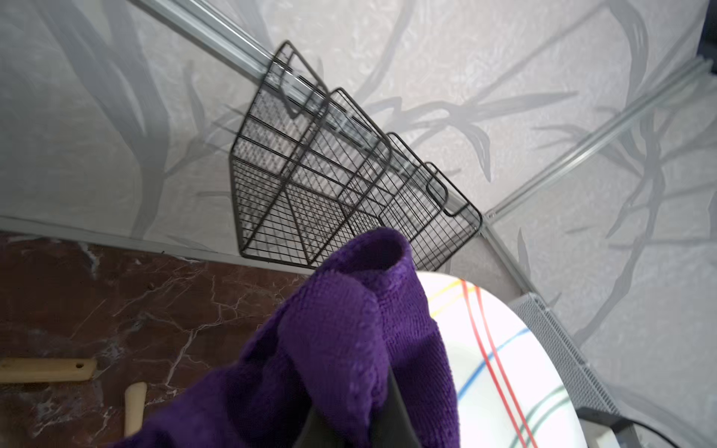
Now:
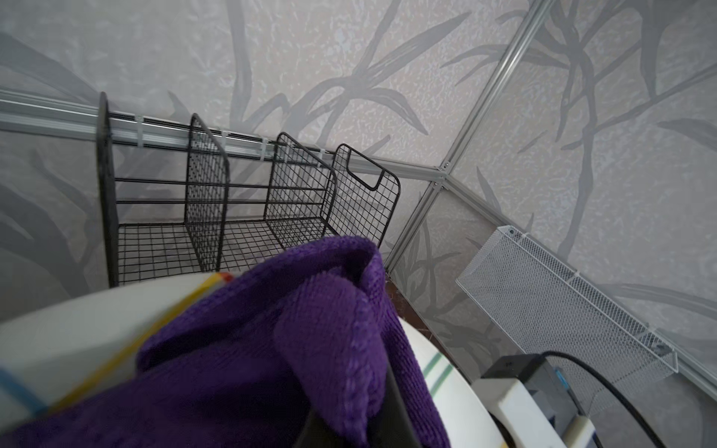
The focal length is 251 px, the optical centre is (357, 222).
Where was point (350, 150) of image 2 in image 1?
[436, 171]
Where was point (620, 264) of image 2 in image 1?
[630, 371]
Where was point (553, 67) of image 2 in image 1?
[626, 170]
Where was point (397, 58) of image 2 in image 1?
[503, 106]
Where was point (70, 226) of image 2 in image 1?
[179, 137]
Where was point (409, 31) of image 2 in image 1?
[523, 88]
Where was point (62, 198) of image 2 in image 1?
[188, 110]
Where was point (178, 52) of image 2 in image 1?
[345, 28]
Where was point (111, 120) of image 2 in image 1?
[274, 64]
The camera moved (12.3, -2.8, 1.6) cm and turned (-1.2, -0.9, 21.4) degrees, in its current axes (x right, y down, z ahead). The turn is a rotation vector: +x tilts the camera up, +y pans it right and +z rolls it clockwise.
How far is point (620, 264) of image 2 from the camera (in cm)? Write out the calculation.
In image 1: (630, 371)
Lens distortion: small, but non-square pixels can throw off triangulation
Estimated depth ≈ 52.6 cm
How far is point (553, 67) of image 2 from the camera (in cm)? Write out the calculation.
In image 1: (626, 170)
Lens distortion: small, but non-square pixels can throw off triangulation
Estimated depth ≈ 59.2 cm
